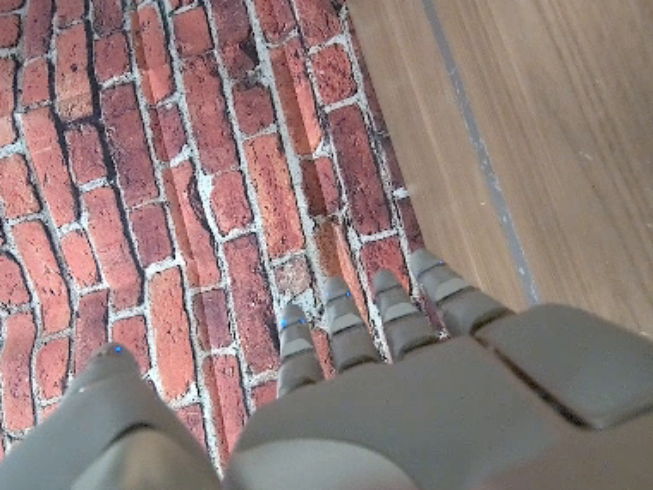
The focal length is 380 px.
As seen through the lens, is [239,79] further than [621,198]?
Yes

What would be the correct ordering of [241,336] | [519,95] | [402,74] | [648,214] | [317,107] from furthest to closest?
[317,107] > [241,336] > [402,74] > [519,95] > [648,214]

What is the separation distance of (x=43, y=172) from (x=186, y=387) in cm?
39.8

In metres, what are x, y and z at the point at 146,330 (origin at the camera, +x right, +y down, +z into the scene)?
(-0.280, 0.124, 0.570)

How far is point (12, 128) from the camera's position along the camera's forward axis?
1.998ft

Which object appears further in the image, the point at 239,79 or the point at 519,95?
the point at 239,79

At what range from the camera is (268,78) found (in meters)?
0.620

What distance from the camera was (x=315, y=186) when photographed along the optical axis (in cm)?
58.3

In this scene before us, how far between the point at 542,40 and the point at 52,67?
0.741 m

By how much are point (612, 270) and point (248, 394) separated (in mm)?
464

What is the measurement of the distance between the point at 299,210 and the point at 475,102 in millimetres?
316

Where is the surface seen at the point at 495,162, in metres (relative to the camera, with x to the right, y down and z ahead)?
(0.122, -0.054, 0.290)

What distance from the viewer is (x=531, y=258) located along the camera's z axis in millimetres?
277

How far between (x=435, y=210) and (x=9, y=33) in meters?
0.802

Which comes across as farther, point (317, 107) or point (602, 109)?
point (317, 107)

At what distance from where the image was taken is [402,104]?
476mm

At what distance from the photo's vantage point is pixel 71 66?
638 mm

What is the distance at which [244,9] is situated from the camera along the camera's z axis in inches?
25.79

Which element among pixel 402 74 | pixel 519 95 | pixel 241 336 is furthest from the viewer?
pixel 241 336

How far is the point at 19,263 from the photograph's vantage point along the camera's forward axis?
1.990 feet

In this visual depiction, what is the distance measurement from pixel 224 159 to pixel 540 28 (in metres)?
0.470

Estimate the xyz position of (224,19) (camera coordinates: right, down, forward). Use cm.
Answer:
(-17.3, -34.3, 65.4)

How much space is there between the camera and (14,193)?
0.605m
